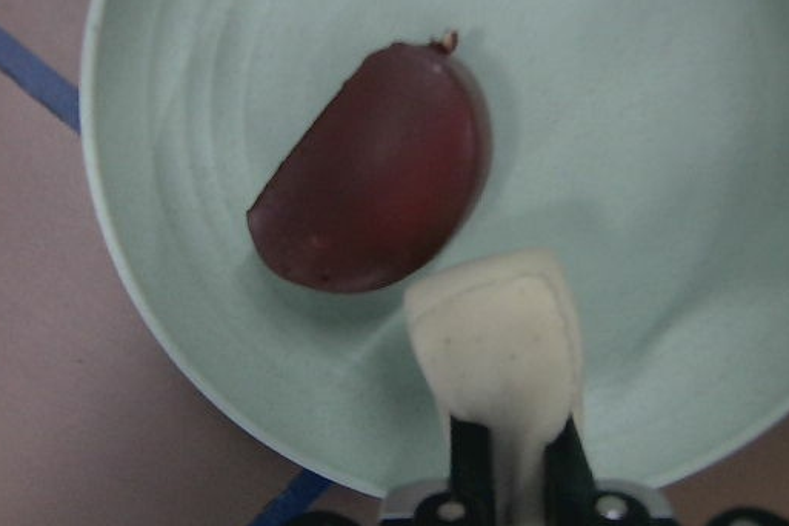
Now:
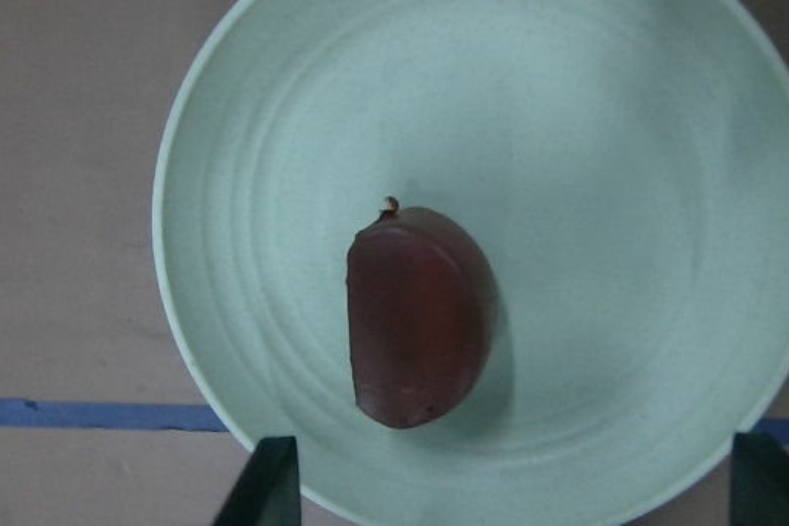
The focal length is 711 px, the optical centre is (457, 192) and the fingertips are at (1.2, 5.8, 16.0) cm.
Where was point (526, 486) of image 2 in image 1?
[337, 404]
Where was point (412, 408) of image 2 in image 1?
[306, 263]
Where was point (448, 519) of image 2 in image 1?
[240, 381]
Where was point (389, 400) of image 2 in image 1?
[287, 236]
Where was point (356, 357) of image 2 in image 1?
[288, 167]
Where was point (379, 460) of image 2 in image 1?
[212, 274]
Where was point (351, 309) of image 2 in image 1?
[325, 115]
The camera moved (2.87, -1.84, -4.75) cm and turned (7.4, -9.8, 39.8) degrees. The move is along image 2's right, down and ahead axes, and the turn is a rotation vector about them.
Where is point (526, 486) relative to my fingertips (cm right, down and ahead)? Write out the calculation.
In image 1: (337, 404)
Lens distortion: small
Without the rotation = (337, 404) rotated by (-7.4, 9.8, -39.8) degrees = (651, 491)
Shift in x = 651 − 526 = 125 px
Pixels from centre = 651 − 457 = 194 px
Depth = (focal length × move right − pixels from centre × move ahead) ÷ shift = (711 × 2.87 − 194 × (-4.75)) ÷ 125 = (2040.57 − (-921.5)) ÷ 125 = 2962.07 ÷ 125 = 23.7 cm
Right of the camera = (x − centre x) × depth ÷ focal length = (526 − 457) × 23.7 ÷ 711 = 2.3 cm
Down from the camera = (y − centre y) × depth ÷ focal length = (486 − 192) × 23.7 ÷ 711 = 9.8 cm
Offset = (right, down, depth) − fingertips = (2.3, 9.8, 23.7) − (1.2, 5.8, 16.0) = (1.1, 4.0, 7.7) cm
Between the fingers? no
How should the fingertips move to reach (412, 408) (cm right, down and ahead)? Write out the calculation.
In image 1: (306, 263)
Lens distortion: small
Without the rotation = (306, 263) rotated by (-7.4, 9.8, -39.8) degrees = (530, 390)
Shift in x = 530 − 412 = 118 px
Pixels from centre = 530 − 457 = 73 px
Depth = (focal length × move right − pixels from centre × move ahead) ÷ shift = (711 × 2.87 − 73 × (-4.75)) ÷ 118 = (2040.57 − (-346.75)) ÷ 118 = 2387.32 ÷ 118 = 20.2 cm
Right of the camera = (x − centre x) × depth ÷ focal length = (412 − 457) × 20.2 ÷ 711 = -1.3 cm
Down from the camera = (y − centre y) × depth ÷ focal length = (408 − 192) × 20.2 ÷ 711 = 6.1 cm
Offset = (right, down, depth) − fingertips = (-1.3, 6.1, 20.2) − (1.2, 5.8, 16.0) = (-2.5, 0.3, 4.2) cm
Between the fingers? no
